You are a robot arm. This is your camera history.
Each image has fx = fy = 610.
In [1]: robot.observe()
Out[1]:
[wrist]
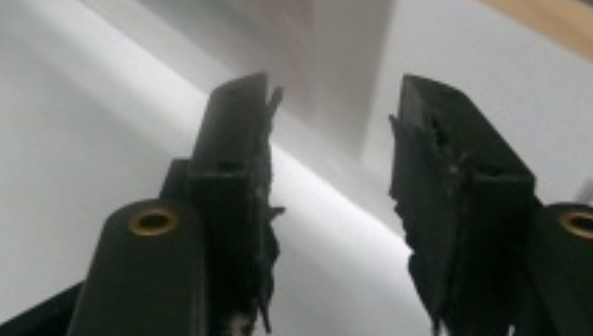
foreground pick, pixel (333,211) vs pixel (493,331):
pixel (493,331)
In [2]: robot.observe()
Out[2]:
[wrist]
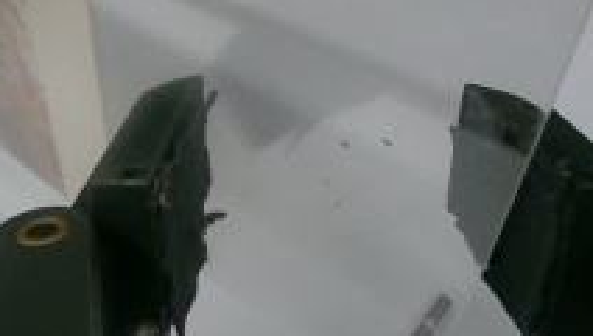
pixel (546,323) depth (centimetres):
8
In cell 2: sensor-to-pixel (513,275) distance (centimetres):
8
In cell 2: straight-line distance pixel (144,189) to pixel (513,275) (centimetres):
5
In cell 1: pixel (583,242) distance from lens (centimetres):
7
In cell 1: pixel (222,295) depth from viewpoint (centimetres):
8
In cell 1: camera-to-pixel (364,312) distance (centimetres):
25
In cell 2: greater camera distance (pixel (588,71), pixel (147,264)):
pixel (588,71)
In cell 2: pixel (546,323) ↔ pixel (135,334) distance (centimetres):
5
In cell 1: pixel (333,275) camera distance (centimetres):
26
